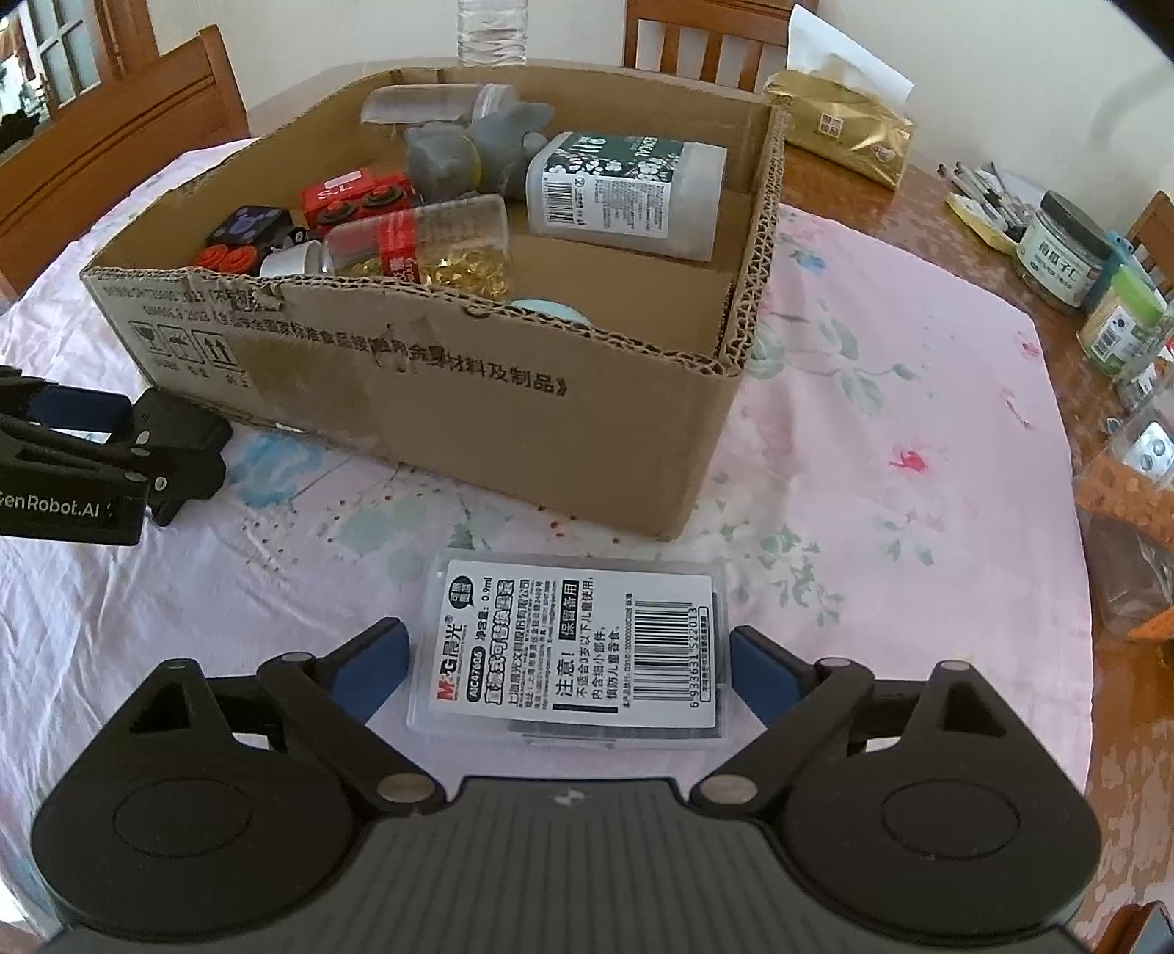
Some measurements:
The white barcode label has a width of 0.046 meters.
Judging from the image, the white barcode label is about 0.080 meters long.
The range from the camera to the gold tissue pack is 0.319 meters.
Relative to the camera, the box sits at a depth of 0.134 meters.
